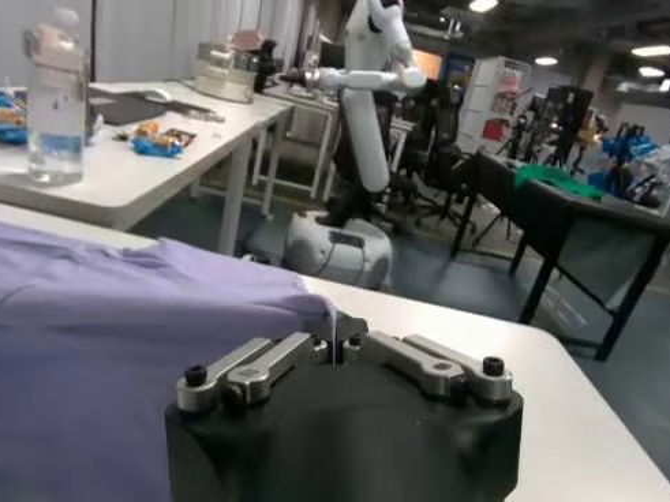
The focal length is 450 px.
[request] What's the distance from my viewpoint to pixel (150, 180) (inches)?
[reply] about 29.8 in
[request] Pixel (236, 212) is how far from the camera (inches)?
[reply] about 73.4 in
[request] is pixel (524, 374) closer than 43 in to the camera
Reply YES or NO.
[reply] YES
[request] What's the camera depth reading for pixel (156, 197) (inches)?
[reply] about 29.4 in
